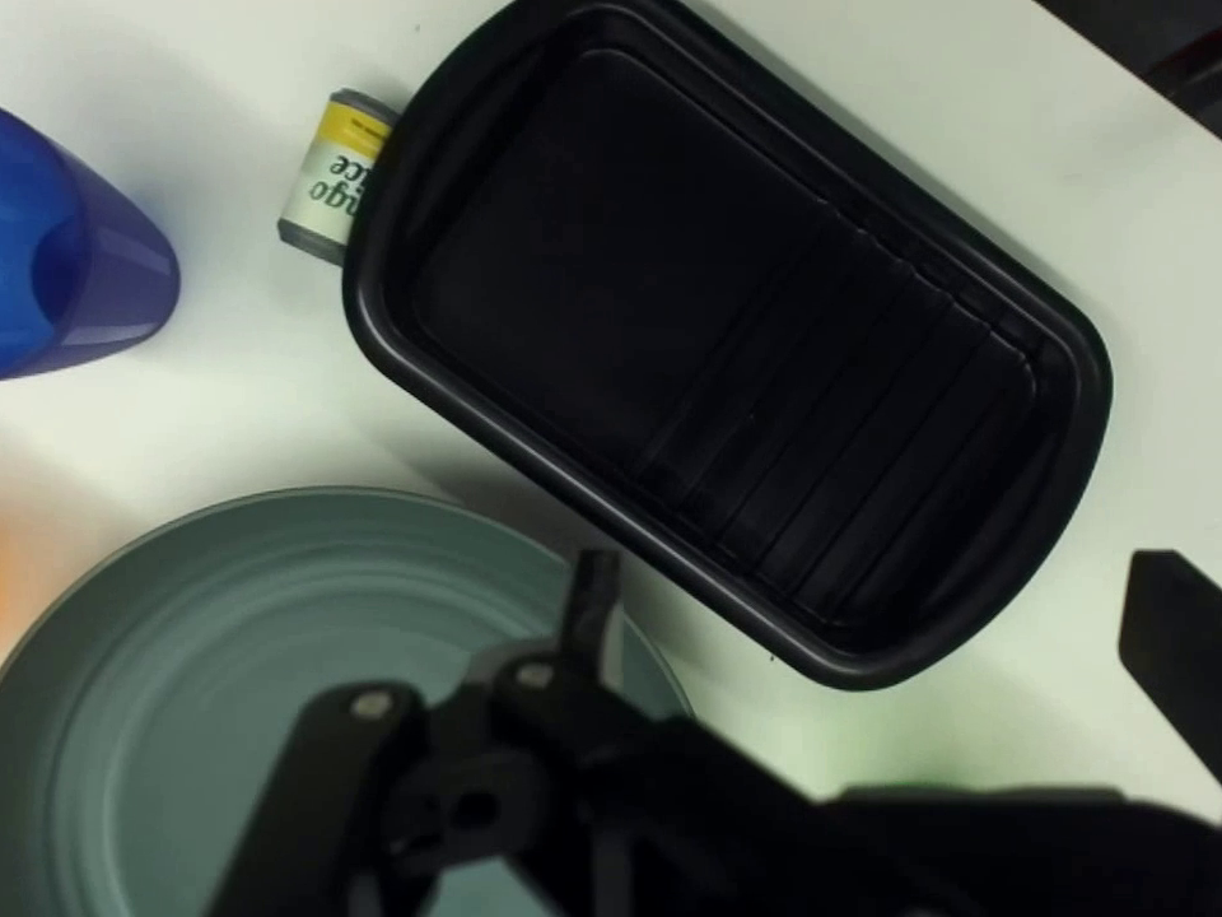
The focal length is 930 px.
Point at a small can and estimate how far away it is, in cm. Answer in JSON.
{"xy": [313, 224], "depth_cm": 31.4}
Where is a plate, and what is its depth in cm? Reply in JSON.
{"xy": [303, 590], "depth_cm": 33.5}
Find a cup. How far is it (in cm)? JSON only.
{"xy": [26, 275], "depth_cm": 33.2}
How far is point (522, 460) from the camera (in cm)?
31.1
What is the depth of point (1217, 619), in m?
0.13
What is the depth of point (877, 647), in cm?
32.1
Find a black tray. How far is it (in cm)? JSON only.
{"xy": [670, 294], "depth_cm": 33.8}
